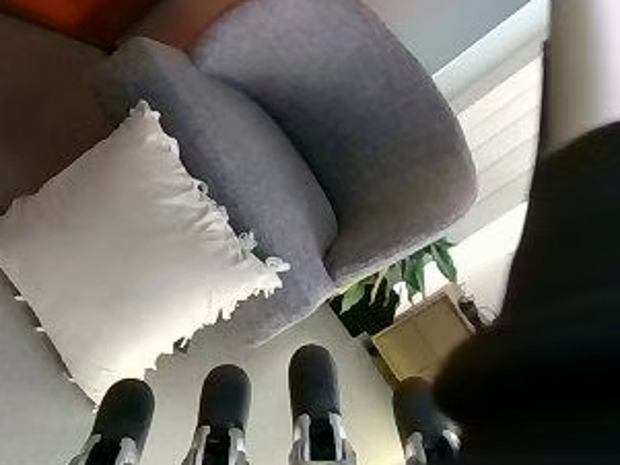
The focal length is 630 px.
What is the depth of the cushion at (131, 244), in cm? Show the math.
Physical size ≈ 36.2 cm
Edge pixels: (34, 308), (207, 196)
Apparent size = √((207 - 34)² + (308 - 196)²) = 206 px
Depth = focal length · physical size / apparent size = 630 · 36.2 / 206 = 110.7 cm
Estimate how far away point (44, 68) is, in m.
1.68
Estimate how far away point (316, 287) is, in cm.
126.7
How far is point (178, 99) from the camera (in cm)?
122.7
